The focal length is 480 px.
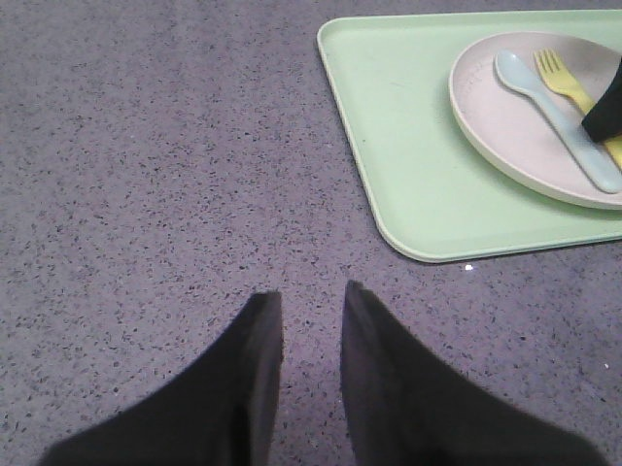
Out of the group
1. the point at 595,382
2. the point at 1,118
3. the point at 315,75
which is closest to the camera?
the point at 595,382

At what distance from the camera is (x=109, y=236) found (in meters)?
0.301

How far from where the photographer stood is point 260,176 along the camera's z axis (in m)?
0.341

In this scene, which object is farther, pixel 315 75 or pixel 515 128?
pixel 315 75

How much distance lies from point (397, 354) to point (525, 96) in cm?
38.3

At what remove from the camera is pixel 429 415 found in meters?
0.065

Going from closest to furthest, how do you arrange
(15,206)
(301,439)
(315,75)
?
(301,439), (15,206), (315,75)

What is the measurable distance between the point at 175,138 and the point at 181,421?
0.315 m

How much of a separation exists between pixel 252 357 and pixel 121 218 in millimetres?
252

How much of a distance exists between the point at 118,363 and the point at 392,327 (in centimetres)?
20.6

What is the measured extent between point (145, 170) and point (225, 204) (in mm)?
65

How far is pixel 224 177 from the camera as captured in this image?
0.338 metres

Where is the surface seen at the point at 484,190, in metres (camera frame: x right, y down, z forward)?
(0.125, -0.015, 0.346)

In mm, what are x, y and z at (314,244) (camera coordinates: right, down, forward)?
(2, 21, 310)

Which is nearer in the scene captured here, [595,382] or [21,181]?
[595,382]

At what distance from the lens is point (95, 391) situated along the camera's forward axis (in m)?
0.245

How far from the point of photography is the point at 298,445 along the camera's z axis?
0.779 ft

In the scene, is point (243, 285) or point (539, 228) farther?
point (539, 228)

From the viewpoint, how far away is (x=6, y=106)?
14.25 inches

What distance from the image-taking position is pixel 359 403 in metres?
0.096

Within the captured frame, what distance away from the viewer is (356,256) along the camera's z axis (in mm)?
306

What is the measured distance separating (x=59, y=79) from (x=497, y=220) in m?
0.353

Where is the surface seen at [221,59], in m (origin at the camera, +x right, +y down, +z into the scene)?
(-0.079, -0.133, 0.419)
